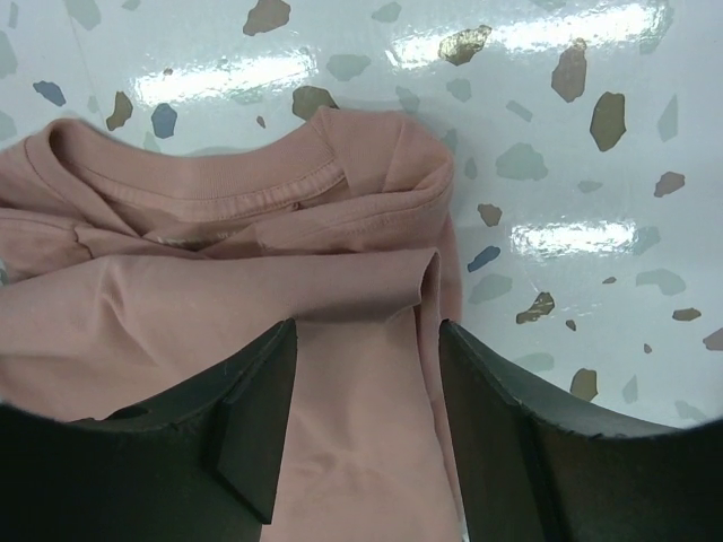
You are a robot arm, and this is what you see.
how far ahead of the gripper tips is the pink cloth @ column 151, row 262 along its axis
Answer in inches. 1.5in
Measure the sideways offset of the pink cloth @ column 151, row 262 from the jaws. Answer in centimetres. 8.8cm to the left
